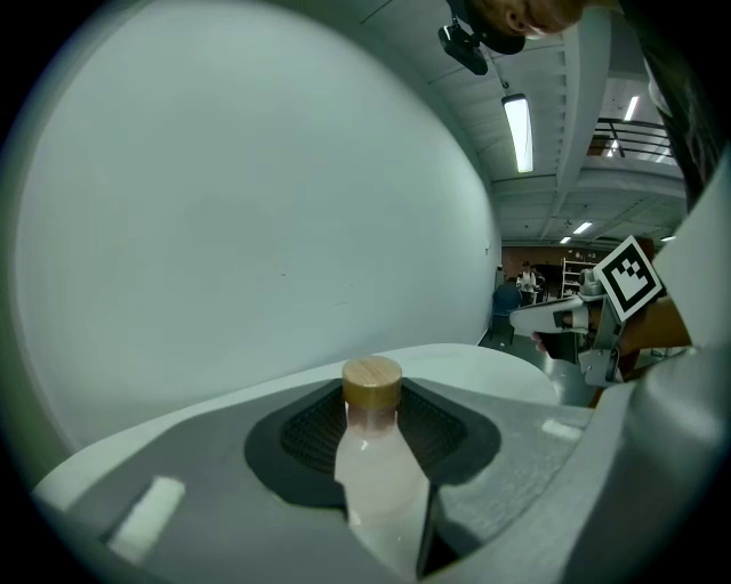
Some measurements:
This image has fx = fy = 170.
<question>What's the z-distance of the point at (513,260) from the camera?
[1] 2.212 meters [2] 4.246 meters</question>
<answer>[2] 4.246 meters</answer>
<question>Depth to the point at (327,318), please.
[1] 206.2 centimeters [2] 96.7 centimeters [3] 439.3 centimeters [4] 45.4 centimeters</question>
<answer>[4] 45.4 centimeters</answer>
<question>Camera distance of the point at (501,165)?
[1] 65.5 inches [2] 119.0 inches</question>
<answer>[1] 65.5 inches</answer>
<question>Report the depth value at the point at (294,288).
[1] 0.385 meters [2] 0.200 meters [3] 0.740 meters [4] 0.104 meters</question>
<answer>[1] 0.385 meters</answer>
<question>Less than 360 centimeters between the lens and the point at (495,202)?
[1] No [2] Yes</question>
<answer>[2] Yes</answer>
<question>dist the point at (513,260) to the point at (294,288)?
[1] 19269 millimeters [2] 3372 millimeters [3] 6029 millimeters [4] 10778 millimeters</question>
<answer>[3] 6029 millimeters</answer>
